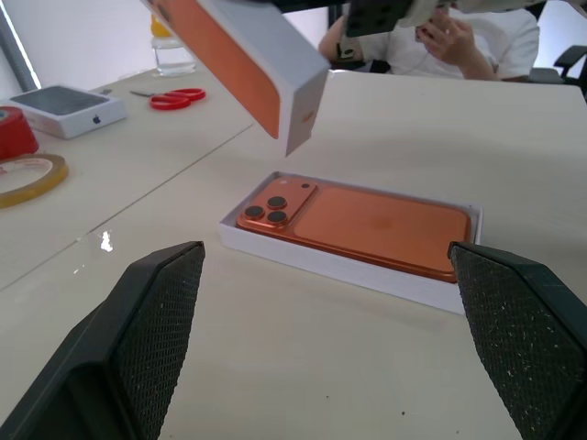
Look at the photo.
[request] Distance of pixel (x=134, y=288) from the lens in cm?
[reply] 6.8 cm
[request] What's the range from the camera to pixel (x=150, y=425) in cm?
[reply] 6.6 cm
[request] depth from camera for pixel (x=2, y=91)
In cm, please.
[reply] 73.7 cm
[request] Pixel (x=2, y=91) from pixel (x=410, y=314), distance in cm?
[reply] 91.5 cm
